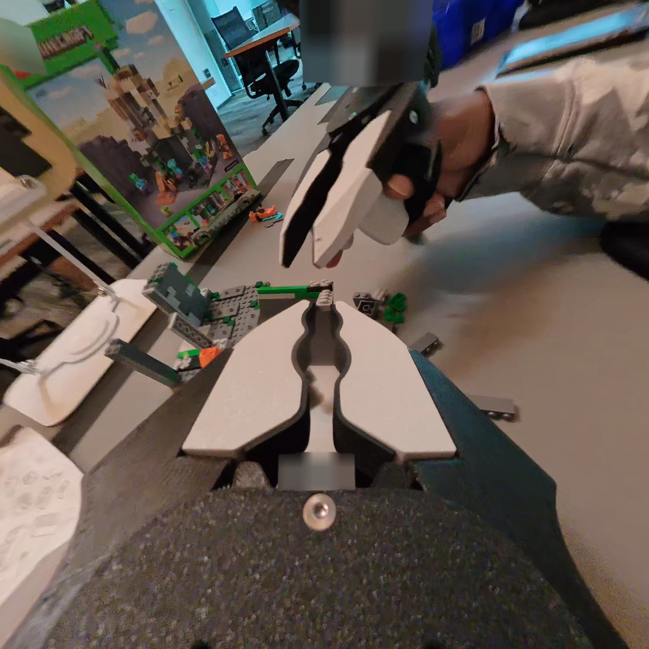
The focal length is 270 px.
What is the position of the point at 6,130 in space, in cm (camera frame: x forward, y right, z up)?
(29.6, -34.6, 21.1)

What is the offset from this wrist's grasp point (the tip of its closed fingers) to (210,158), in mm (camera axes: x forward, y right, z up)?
(284, -179, 251)

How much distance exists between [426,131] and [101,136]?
398mm

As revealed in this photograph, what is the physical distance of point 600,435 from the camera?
6.09 inches

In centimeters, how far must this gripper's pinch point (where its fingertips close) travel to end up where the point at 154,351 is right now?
28.4

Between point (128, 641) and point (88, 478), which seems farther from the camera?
point (88, 478)

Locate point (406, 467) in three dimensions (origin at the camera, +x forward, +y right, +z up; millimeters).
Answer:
(62, 19, -32)

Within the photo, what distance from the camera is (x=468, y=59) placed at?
2.007ft

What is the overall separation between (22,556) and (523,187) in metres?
0.50

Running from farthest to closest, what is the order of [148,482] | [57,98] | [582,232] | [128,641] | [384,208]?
1. [57,98]
2. [582,232]
3. [384,208]
4. [148,482]
5. [128,641]

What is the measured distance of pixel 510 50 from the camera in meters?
0.55

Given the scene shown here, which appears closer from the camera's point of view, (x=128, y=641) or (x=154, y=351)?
(x=128, y=641)

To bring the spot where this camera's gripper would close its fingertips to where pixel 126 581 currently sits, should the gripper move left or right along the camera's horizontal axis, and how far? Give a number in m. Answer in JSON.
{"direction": "left", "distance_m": 0.029}

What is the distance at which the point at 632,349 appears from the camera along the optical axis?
6.87 inches

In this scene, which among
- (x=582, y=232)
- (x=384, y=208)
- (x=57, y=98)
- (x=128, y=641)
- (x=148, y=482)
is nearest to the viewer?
(x=128, y=641)

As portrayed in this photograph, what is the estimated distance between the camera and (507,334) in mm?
206

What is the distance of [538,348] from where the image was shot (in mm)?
193

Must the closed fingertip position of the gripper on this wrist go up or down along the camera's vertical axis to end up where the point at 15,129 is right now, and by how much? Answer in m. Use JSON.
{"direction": "up", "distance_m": 0.207}

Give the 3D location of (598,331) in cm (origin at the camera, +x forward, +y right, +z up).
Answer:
(18.7, 18.8, -0.5)

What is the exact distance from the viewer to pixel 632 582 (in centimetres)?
12.2

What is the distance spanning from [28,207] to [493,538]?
46.9 centimetres

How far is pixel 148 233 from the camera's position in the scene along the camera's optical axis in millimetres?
447

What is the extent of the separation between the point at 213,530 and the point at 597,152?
0.29m

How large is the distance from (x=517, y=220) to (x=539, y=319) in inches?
4.85

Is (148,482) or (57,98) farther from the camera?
(57,98)

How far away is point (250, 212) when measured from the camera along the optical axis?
1.575 feet

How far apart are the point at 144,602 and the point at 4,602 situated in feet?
0.90
